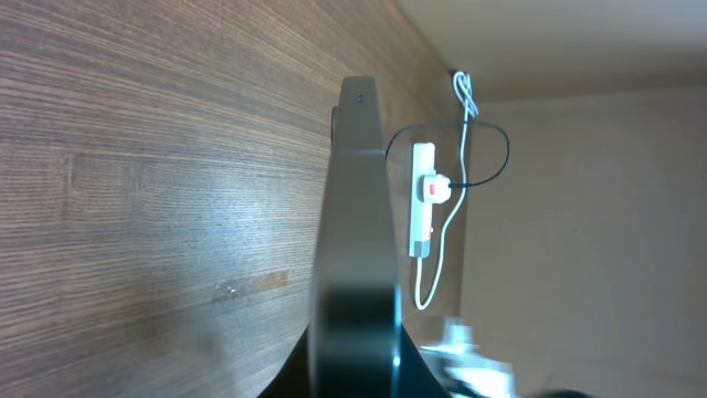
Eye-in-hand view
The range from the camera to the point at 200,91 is 26.0cm.
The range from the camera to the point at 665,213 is 77.6cm.
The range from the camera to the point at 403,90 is 58.0cm.
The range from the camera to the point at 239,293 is 30.3cm.
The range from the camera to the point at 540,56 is 69.9cm.
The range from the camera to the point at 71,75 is 19.1cm.
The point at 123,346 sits 22.2cm from the camera.
